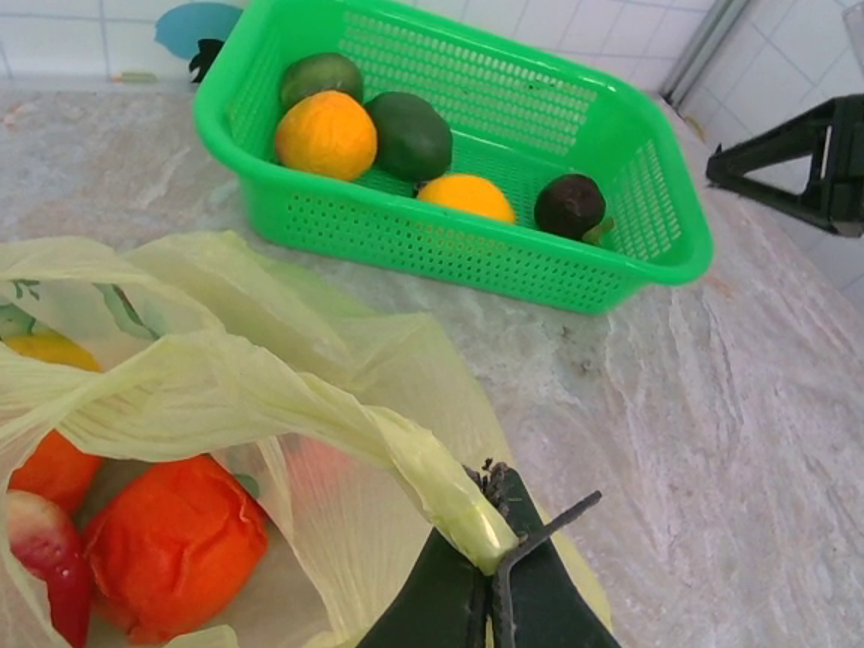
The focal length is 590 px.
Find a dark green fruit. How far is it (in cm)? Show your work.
Position in the image: (414, 140)
Opposite edges: (404, 93), (418, 180)
Size in the image = sqrt((418 - 404)^2 + (180 - 93)^2) = 88 px
True size: about 7.4 cm
Depth = focal length * true size / size in the image = 590 * 7.4 / 88 = 49.6 cm
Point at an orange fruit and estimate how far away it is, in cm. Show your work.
Position in the image: (324, 138)
Opposite edges: (281, 122), (376, 144)
Size in the image = sqrt((376 - 281)^2 + (144 - 122)^2) = 98 px
True size: about 7.3 cm
Depth = focal length * true size / size in the image = 590 * 7.3 / 98 = 43.9 cm
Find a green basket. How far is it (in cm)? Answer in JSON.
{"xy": [531, 116], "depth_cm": 58.2}
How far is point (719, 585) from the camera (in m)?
0.380
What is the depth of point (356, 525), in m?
0.263
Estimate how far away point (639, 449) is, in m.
0.428
